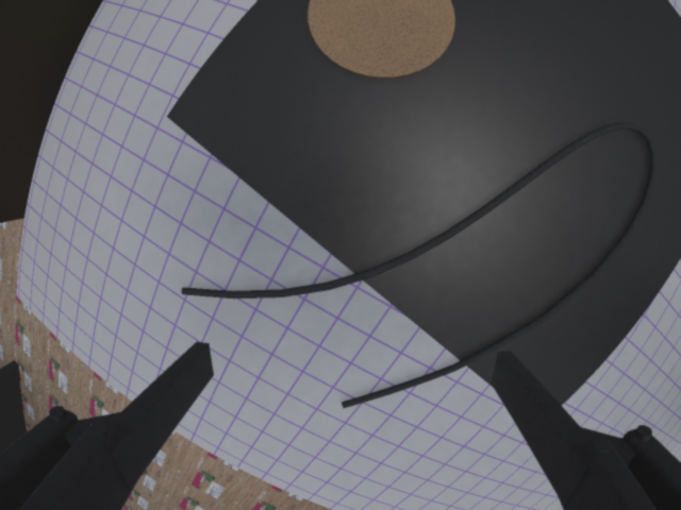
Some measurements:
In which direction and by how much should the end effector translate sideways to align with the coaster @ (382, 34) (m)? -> 0.016 metres to the right.
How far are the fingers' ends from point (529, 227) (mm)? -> 160 millimetres.
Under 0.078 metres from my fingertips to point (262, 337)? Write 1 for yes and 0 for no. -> 0
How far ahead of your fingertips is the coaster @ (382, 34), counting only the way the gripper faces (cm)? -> 10.2 centimetres.
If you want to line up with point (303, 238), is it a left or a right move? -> Left.
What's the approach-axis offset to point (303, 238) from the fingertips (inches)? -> 4.4 inches.
